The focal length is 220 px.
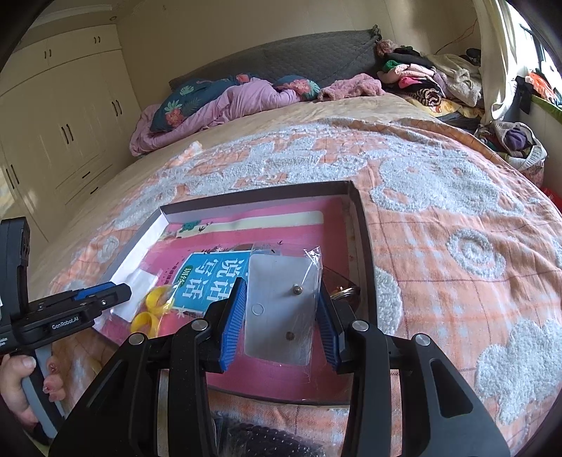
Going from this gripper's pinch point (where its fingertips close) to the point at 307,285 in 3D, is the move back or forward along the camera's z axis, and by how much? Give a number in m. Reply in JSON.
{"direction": "back", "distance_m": 0.020}

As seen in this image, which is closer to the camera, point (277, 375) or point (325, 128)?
point (277, 375)

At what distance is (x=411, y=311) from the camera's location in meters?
0.14

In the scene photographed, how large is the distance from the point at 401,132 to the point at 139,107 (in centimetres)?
306.9

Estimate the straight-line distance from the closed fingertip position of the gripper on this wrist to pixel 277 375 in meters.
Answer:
0.07

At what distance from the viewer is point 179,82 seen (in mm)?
1745

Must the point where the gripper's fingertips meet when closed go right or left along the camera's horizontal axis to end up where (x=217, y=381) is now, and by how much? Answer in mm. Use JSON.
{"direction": "left", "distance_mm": 48}

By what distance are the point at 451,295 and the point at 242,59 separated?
221.8 centimetres

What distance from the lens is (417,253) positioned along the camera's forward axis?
6.90 inches

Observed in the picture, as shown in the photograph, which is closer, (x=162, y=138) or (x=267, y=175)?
(x=267, y=175)

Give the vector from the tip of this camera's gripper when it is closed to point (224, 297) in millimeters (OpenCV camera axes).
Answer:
(-53, 27, 65)

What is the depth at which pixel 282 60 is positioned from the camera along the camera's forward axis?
146.6 cm

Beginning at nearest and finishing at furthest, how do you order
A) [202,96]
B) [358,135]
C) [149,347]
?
[149,347] < [358,135] < [202,96]

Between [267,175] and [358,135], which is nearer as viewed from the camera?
[267,175]

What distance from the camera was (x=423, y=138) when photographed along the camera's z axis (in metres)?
0.39

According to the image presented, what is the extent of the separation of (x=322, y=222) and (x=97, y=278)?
392mm

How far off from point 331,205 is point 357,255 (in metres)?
0.09

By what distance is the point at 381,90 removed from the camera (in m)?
1.00

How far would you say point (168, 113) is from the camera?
1.19 meters

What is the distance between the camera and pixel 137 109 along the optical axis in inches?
81.24

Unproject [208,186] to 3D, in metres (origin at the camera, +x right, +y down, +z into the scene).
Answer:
(-0.147, -0.091, 0.426)

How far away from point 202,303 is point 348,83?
144.6cm

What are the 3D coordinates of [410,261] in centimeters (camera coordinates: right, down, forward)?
(12.1, 2.8, 17.2)

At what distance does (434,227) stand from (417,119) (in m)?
0.48

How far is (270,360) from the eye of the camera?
0.10 meters

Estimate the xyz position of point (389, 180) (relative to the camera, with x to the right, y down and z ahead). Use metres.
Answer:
(0.168, -0.077, 0.293)

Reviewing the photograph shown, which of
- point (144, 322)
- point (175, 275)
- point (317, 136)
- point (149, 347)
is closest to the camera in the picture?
point (149, 347)
